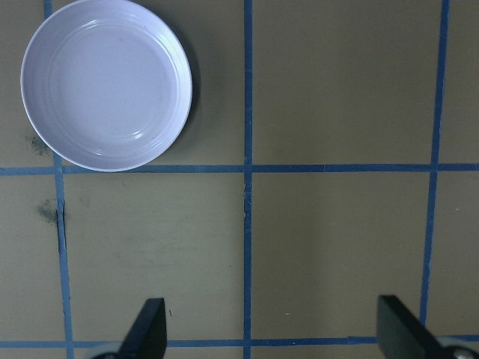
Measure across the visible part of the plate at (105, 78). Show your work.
Actual size ≈ 19.6 cm
Edge pixels: (21, 85), (191, 85)
Size in the image = 191 − 21 = 170 px
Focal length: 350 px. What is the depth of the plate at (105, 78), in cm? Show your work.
Distance from the camera = focal length × actual size / size in the image = 350 × 19.6 / 170 = 40.4 cm
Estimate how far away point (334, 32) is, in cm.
42.2
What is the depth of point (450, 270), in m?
0.462
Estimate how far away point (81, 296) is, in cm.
45.8
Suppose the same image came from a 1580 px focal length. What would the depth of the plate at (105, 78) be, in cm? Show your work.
Distance from the camera = focal length × actual size / size in the image = 1580 × 19.6 / 170 = 182.2 cm
